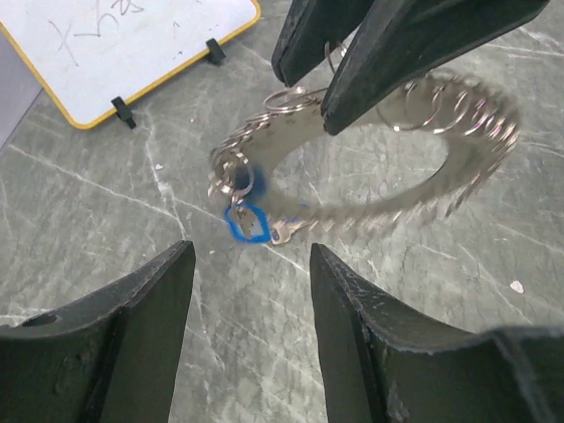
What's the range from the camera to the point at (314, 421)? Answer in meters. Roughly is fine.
0.31
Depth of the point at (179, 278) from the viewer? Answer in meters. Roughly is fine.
0.12
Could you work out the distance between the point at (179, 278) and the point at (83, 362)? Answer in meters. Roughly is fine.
0.06
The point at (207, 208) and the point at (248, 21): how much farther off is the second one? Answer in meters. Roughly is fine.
0.11
